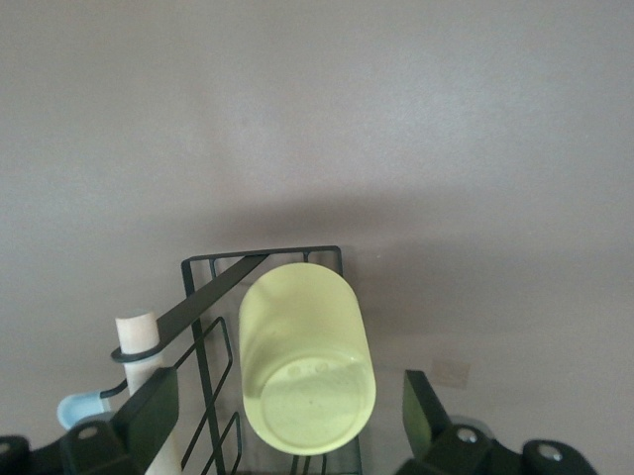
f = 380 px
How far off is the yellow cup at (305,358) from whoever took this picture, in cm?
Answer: Close to 15.7 cm.
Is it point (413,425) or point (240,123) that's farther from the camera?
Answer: Point (240,123) is further.
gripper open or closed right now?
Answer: The gripper is open.
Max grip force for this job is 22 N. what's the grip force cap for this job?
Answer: The grip force cap is 22 N.
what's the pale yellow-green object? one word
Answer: cup
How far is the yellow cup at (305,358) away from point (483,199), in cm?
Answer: Just about 19.6 cm.
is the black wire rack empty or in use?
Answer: in use
